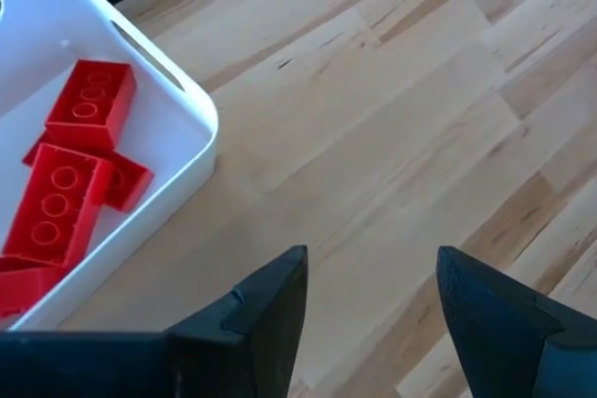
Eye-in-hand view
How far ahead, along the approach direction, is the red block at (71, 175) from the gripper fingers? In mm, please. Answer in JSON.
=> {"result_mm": 103}
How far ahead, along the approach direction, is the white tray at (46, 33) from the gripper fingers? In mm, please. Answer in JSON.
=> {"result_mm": 148}
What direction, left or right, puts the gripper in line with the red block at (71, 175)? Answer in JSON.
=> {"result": "left"}
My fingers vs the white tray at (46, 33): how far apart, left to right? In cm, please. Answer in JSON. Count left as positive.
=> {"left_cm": 19.8}
